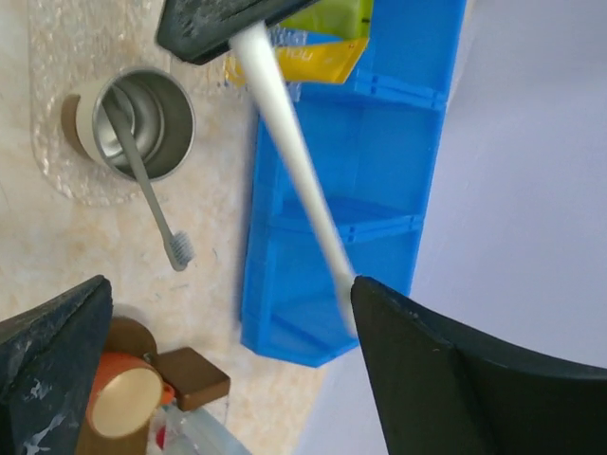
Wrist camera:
Question: Gripper pointing at the white toothbrush seen at (251,46) with under 3cm of offset from its axis? True or false?
Answer: false

Question: The metal cup seen at (154,101) on the left side of the tool? True or false?
Answer: true

Question: Need depth of the white toothbrush seen at (251,46) from the camera. Tell me briefly.
Answer: The white toothbrush seen at (251,46) has a depth from the camera of 12.7cm.

